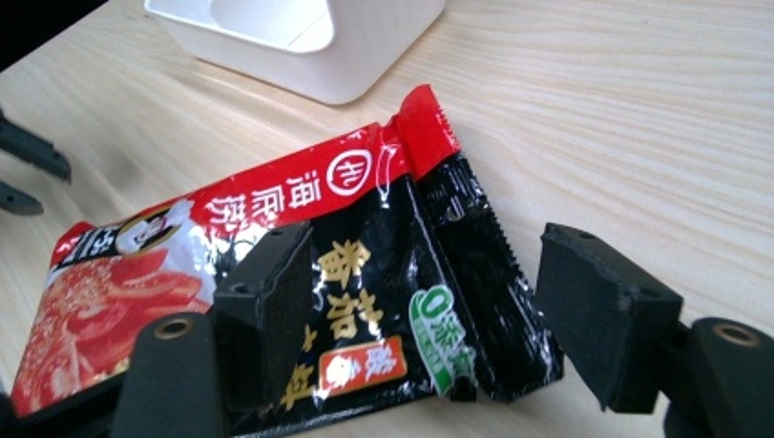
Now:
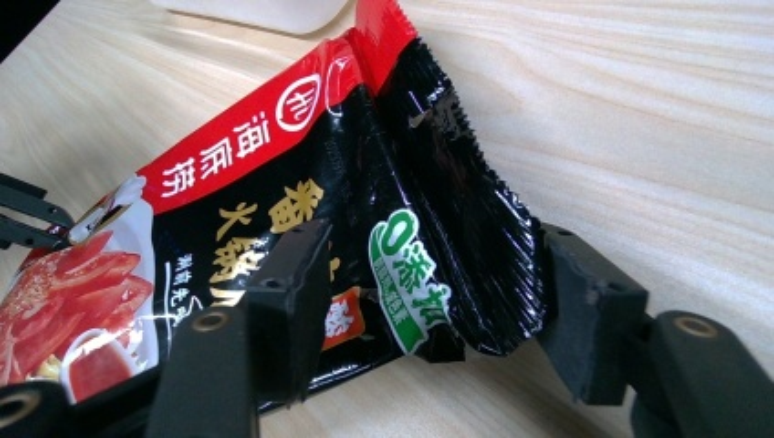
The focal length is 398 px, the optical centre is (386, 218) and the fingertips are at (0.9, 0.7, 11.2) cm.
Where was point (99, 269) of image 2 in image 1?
[161, 286]
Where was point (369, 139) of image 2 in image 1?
[414, 223]
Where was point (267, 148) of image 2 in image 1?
[318, 205]
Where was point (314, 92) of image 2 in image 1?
[364, 166]
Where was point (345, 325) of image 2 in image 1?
[390, 366]
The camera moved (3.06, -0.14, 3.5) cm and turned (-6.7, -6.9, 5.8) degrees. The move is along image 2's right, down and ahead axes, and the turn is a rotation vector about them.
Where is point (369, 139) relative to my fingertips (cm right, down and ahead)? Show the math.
Match in image 1: (414, 223)
Lens distortion: small
Corrected for the turn = (414, 223) rotated by (6.7, 6.9, -5.8) degrees = (461, 171)
Shift in x = 461 − 369 = 92 px
Pixels from centre = 461 − 386 = 75 px
Depth = (focal length × move right − pixels from centre × move ahead) / shift = (398 × 3.06 − 75 × 3.5) / 92 = (1217.88 − 262.5) / 92 = 955.38 / 92 = 10.4 cm
Right of the camera = (x − centre x) × depth / focal length = (369 − 386) × 10.4 / 398 = -0.4 cm
Down from the camera = (y − centre y) × depth / focal length = (139 − 218) × 10.4 / 398 = -2.1 cm
Offset = (right, down, depth) − fingertips = (-0.4, -2.1, 10.4) − (0.9, 0.7, 11.2) = (-1.3, -2.8, -0.8) cm
Between the fingers? no
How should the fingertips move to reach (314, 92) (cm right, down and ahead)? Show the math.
Match in image 1: (364, 166)
Lens distortion: small
Corrected for the turn = (364, 166) rotated by (6.7, 6.9, -5.8) degrees = (404, 118)
Shift in x = 404 − 314 = 90 px
Pixels from centre = 404 − 386 = 18 px
Depth = (focal length × move right − pixels from centre × move ahead) / shift = (398 × 3.06 − 18 × 3.5) / 90 = (1217.88 − 63) / 90 = 1154.88 / 90 = 12.8 cm
Right of the camera = (x − centre x) × depth / focal length = (314 − 386) × 12.8 / 398 = -2.3 cm
Down from the camera = (y − centre y) × depth / focal length = (92 − 218) × 12.8 / 398 = -4.1 cm
Offset = (right, down, depth) − fingertips = (-2.3, -4.1, 12.8) − (0.9, 0.7, 11.2) = (-3.2, -4.8, 1.6) cm
Between the fingers? no
